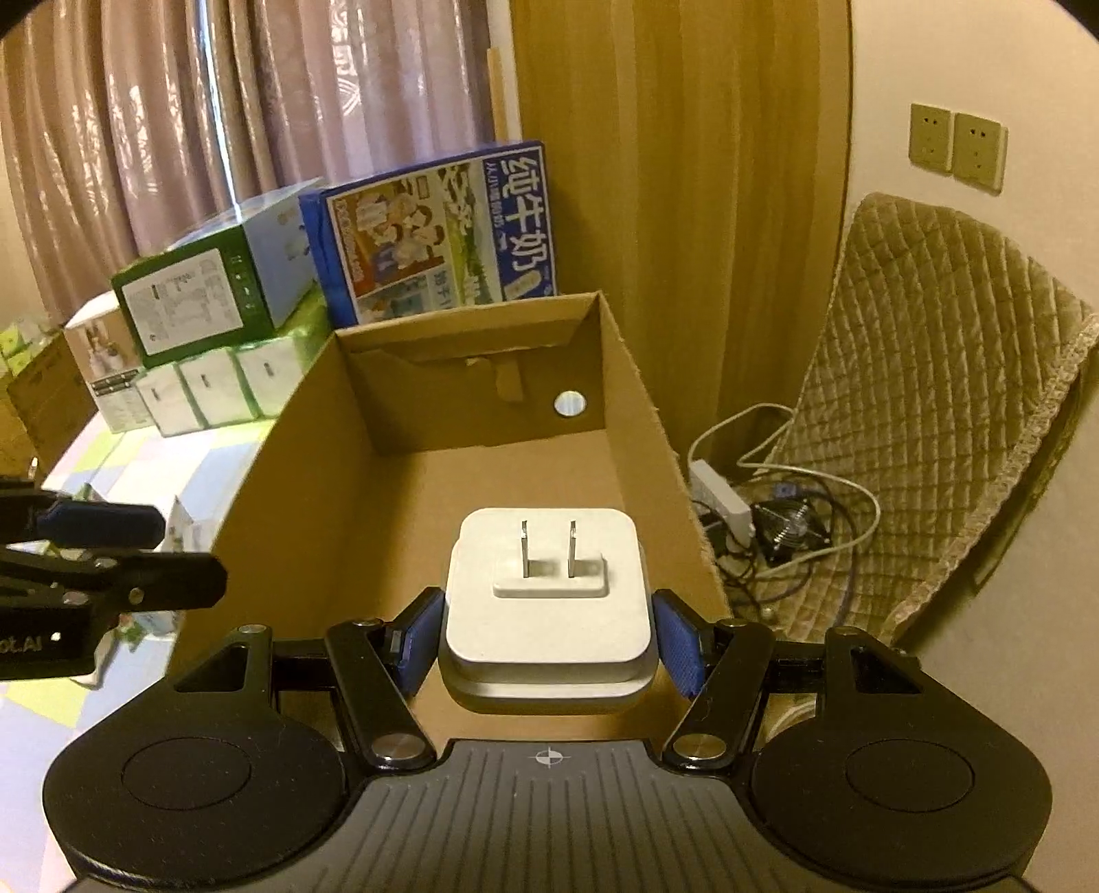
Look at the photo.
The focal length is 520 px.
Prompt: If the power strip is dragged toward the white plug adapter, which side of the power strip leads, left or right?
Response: left

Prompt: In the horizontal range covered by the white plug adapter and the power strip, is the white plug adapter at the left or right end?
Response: left

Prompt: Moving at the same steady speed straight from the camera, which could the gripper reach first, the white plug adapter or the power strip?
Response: the white plug adapter

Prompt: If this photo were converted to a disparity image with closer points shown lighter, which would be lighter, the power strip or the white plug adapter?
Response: the white plug adapter

